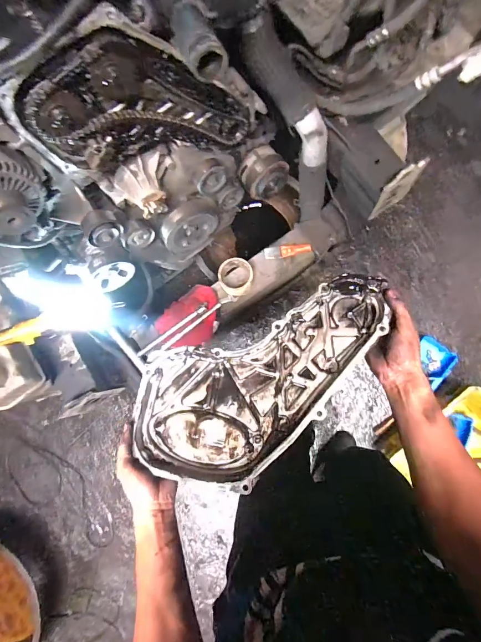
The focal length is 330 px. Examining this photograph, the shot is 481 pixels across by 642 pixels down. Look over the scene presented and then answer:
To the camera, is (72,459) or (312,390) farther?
(72,459)

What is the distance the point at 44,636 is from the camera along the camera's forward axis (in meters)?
1.34

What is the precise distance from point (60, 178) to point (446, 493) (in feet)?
2.51

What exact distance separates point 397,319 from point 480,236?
52.48 inches

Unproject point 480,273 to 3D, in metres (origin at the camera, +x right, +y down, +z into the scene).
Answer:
(0.999, -0.199, 1.359)

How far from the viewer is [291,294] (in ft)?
3.07

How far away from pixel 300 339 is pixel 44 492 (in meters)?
1.49

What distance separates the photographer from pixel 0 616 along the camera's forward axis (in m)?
1.33

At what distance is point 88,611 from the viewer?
135.7 centimetres

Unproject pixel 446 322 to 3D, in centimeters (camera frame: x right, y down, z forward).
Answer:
(86.4, 0.6, 136.7)

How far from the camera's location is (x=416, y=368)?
0.46m

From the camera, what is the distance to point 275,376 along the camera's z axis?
52.6cm

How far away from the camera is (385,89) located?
77.2 centimetres

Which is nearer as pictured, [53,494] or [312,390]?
[312,390]

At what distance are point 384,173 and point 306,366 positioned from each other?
58.9 centimetres

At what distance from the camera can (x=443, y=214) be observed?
152.4cm

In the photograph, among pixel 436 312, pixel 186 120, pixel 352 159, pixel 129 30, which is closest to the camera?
pixel 129 30

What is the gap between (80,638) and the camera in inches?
53.77

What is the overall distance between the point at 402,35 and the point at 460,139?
857 millimetres

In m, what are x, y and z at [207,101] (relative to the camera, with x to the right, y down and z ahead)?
(-0.058, -0.384, 0.572)

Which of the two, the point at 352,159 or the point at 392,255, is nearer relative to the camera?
the point at 352,159

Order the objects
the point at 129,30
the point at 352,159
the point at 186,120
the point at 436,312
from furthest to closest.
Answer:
the point at 436,312 → the point at 352,159 → the point at 186,120 → the point at 129,30

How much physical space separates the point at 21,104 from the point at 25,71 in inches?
1.64
